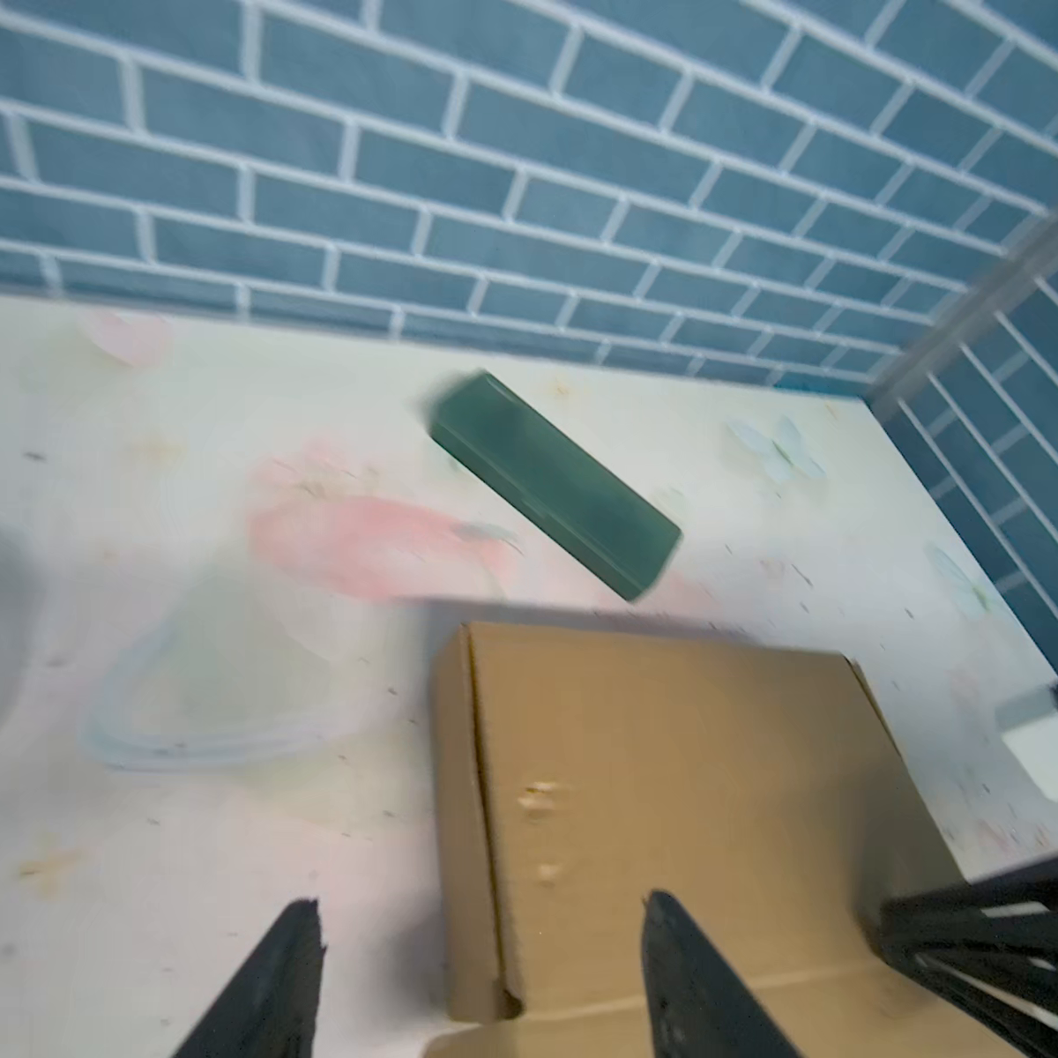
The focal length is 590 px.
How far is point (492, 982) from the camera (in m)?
0.228
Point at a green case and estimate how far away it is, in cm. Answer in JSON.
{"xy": [495, 435], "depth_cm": 43.7}
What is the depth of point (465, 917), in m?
0.262
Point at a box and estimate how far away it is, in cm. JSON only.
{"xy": [696, 769], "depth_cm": 30.0}
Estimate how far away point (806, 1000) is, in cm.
25.3
